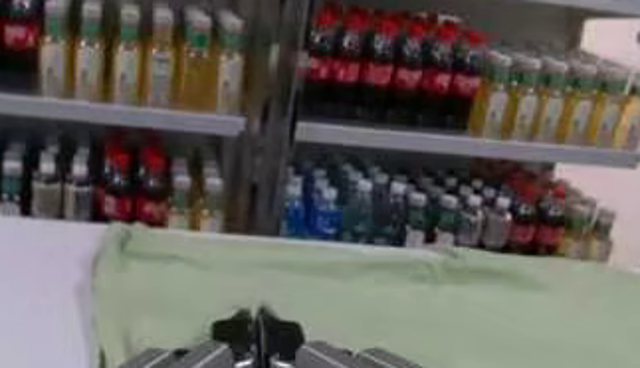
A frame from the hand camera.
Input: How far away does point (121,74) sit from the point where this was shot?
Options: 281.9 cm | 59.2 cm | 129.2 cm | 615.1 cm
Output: 129.2 cm
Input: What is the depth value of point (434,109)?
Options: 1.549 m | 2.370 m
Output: 1.549 m
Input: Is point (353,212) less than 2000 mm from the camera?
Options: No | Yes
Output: Yes
